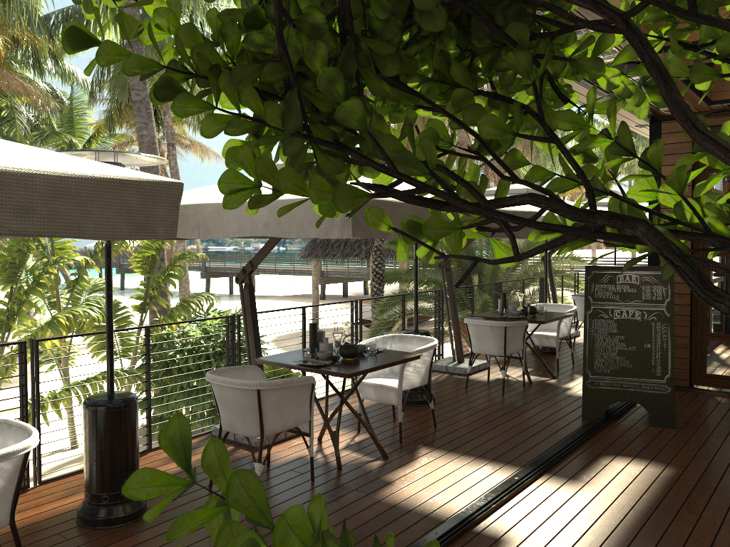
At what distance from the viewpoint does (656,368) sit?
563 centimetres

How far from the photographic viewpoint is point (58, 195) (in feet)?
6.63

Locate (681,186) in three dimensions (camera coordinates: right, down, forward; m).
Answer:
(0.21, -0.05, 0.43)

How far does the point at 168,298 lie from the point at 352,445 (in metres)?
7.86

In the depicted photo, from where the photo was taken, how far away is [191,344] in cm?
1102

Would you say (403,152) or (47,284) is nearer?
(403,152)

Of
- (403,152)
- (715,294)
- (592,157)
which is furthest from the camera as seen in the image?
(592,157)

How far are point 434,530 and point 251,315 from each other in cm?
252

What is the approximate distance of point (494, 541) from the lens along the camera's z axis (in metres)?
3.44

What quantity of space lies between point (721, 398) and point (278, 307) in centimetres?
3020

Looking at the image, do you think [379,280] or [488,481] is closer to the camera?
[488,481]

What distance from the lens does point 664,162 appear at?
6.95 metres

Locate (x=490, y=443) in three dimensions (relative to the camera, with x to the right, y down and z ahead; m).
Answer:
(1.02, 1.47, 5.10)

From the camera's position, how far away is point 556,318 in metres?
7.18

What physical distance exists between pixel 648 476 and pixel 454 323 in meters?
3.81

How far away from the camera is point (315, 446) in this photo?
5.03m

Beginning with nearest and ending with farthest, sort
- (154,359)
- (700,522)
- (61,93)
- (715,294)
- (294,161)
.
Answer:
1. (715,294)
2. (294,161)
3. (700,522)
4. (154,359)
5. (61,93)

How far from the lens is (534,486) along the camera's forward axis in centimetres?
421

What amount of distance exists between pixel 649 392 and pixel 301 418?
10.7 ft

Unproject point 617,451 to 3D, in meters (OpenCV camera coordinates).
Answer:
(1.96, 1.47, 4.90)

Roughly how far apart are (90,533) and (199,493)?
28.8 inches

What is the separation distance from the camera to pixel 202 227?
3895 millimetres

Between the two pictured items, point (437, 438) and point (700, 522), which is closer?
point (700, 522)
